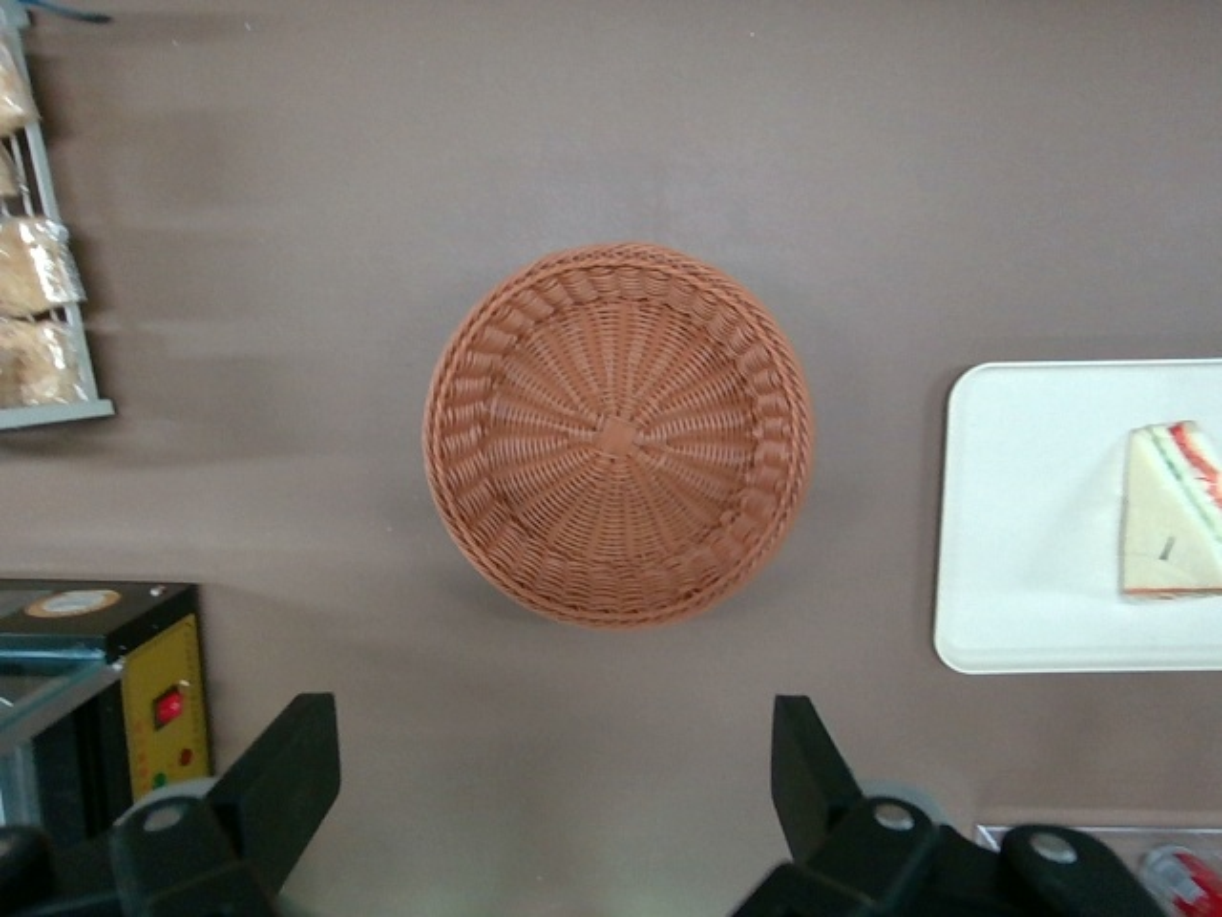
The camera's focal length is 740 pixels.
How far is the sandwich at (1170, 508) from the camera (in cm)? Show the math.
Actual span: about 14.9 cm
Edges: (1170, 423), (1170, 597)
Apparent span = 597 - 423 = 174 px
Distance from the camera = focal length * actual span / apparent span = 740 * 14.9 / 174 = 63.4 cm
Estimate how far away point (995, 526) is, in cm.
61.9
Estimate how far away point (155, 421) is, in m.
0.618
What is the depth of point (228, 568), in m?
0.640
